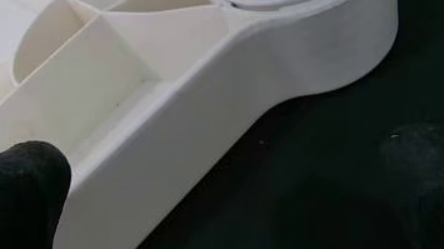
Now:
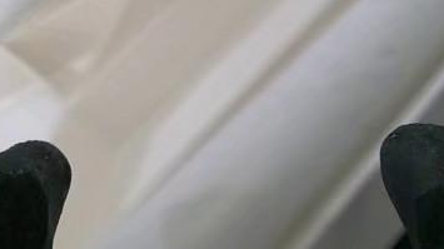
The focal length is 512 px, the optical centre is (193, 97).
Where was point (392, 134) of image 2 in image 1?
on the gripper
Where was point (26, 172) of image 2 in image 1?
on the gripper
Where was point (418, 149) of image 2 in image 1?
on the gripper
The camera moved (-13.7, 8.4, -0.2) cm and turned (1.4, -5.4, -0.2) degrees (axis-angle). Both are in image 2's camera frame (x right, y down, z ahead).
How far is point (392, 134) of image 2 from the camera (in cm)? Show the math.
Same point in image 1: it moves with the camera, so can't triangulate
Depth by eye ≈ 10.2 cm
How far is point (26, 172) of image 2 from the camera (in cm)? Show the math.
Same point in image 1: it moves with the camera, so can't triangulate
Depth by eye ≈ 8.3 cm
